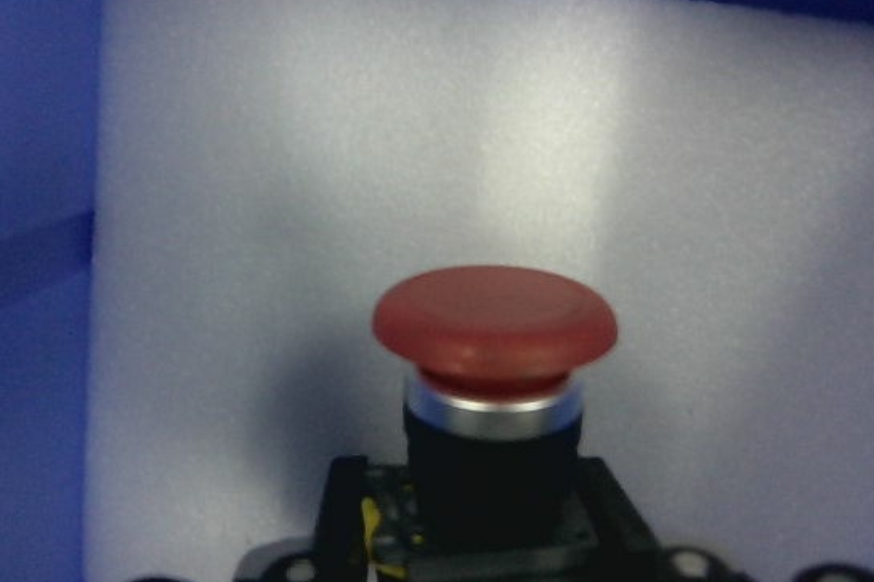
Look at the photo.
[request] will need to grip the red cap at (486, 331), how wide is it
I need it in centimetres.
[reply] Looks like 4.3 centimetres.
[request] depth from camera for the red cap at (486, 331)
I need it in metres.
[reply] The camera is 0.123 metres from the red cap at (486, 331).
